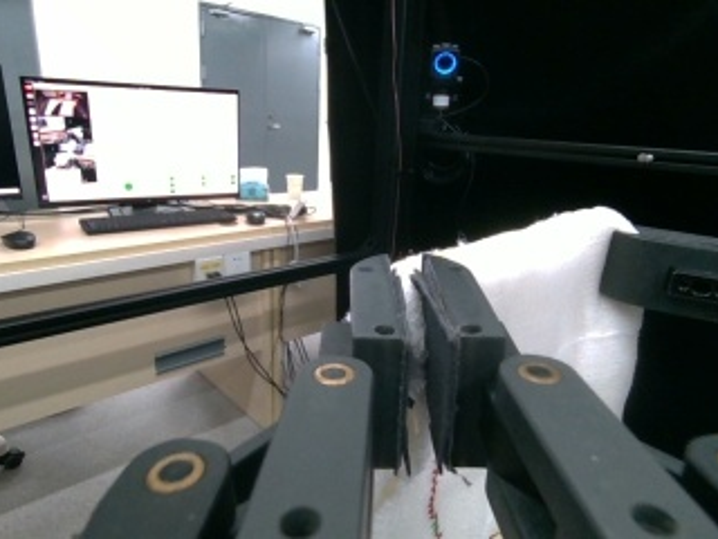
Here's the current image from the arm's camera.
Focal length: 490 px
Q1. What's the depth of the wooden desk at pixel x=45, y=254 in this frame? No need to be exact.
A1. 1.1 m

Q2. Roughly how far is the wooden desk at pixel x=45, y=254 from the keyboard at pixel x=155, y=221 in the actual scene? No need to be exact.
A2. 0.4 m

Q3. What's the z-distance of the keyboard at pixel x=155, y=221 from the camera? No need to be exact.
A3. 1.4 m

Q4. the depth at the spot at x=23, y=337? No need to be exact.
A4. 0.8 m

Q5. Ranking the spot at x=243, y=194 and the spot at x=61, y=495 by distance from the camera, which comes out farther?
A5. The spot at x=243, y=194

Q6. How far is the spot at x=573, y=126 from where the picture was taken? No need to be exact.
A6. 1.1 m

